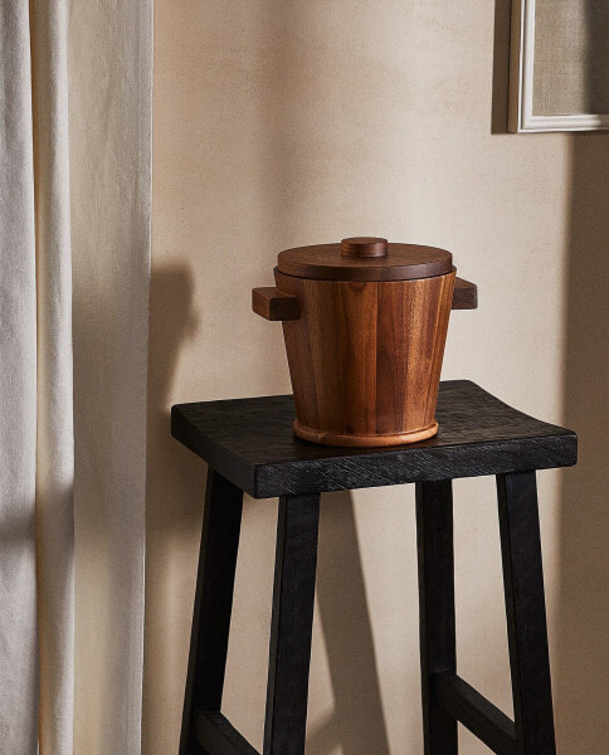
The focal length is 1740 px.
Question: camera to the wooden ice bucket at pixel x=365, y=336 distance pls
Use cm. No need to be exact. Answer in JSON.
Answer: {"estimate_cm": 180}

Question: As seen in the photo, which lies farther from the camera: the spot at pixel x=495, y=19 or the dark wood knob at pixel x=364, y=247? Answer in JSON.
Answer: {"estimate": "spot at pixel x=495, y=19"}

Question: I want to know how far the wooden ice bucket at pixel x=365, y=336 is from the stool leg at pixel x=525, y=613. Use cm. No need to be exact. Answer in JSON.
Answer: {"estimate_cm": 37}

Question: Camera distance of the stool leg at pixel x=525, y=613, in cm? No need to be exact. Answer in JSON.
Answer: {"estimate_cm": 192}

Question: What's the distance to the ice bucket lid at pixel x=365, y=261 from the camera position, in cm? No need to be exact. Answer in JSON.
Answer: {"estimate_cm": 183}

